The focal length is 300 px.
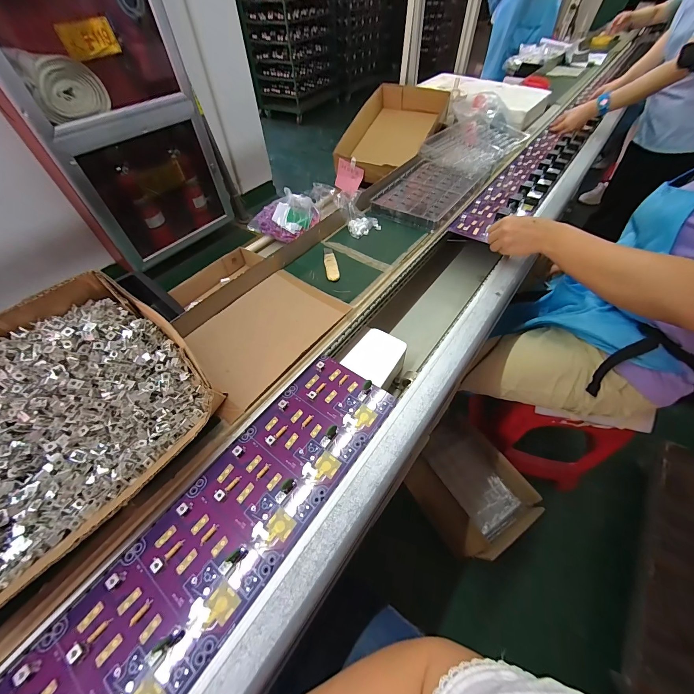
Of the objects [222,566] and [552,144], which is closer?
[222,566]

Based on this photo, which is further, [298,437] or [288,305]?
[288,305]

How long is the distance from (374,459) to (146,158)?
2.00m

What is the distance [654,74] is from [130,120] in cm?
207.3

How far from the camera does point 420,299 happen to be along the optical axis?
28.56 inches

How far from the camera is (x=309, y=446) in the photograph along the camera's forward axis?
15.72 inches

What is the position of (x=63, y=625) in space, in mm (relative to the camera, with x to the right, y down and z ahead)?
(-287, 282, 302)

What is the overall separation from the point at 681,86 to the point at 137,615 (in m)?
2.02

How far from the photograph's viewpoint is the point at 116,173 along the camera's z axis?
1.54m

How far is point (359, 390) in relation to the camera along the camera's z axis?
0.45 m

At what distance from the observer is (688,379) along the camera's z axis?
1.834 ft

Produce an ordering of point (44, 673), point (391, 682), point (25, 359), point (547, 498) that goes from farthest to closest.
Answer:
point (547, 498), point (25, 359), point (44, 673), point (391, 682)

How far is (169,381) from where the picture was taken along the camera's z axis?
0.39m

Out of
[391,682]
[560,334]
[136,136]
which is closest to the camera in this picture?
[391,682]

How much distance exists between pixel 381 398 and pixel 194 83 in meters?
2.23

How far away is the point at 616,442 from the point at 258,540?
3.100ft

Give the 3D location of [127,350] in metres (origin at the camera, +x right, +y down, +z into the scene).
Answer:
(-0.286, 0.004, 0.390)

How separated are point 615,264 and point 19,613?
84.5cm

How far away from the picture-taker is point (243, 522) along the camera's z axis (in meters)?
0.35

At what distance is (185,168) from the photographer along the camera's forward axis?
1.78 metres

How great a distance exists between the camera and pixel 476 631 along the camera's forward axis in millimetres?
806

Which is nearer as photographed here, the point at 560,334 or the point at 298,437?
the point at 298,437

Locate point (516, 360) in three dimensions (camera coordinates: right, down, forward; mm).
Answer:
(380, 31, 670)
